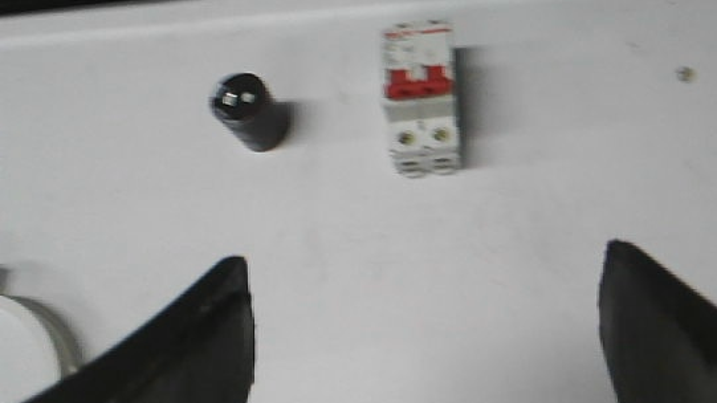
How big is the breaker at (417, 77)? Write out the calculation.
Actual span ≈ 8.1 cm
Endpoints: (413, 23), (426, 172)
Span in pixels = √((426 - 413)² + (172 - 23)²) = 150 px
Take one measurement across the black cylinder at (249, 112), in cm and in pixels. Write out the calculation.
Actual span ≈ 2.8 cm
Endpoints: (231, 130), (269, 93)
Span in pixels = √((269 - 231)² + (130 - 93)²) = 53 px
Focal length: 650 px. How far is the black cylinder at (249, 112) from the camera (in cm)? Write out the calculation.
Distance = focal length · actual span / span in pixels = 650 · 2.8 / 53 = 34.3 cm
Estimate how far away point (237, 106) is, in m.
0.339
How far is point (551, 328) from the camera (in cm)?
32.6
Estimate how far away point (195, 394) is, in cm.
8.7
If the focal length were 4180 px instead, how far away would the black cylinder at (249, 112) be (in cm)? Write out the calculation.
Distance = focal length · actual span / span in pixels = 4180 · 2.8 / 53 = 220.8 cm
